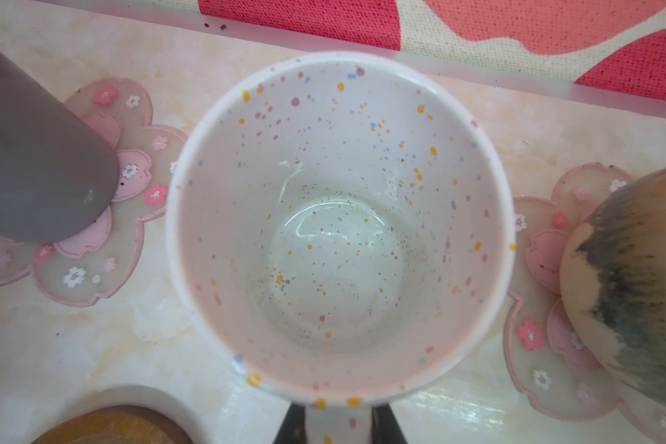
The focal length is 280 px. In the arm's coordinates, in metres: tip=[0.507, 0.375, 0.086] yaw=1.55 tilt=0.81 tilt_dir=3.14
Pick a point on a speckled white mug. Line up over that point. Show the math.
Speckled white mug: pixel (340, 212)
Where the gripper would land: (335, 373)
Error right in the picture: about 0.003 m
Error up in the picture: about 0.074 m
Picture right, in the arm's axes = (cos(yaw), sin(yaw)) = (cos(1.55), sin(1.55)) = (0.021, 1.000)
Picture up, in the arm's axes = (-sin(yaw), cos(yaw)) = (-1.000, 0.021)
Move = error right * picture right + error up * picture up = 0.003 * (0.021, 1.000) + 0.074 * (-1.000, 0.021) = (-0.074, 0.005) m
Goal = tip + move = (0.507, 0.375) + (-0.074, 0.005) = (0.433, 0.380) m
Distance to move = sqrt((-0.074)^2 + 0.005^2) = 0.074 m
Already lined up (within 0.02 m)? 0.074 >= 0.02, so no
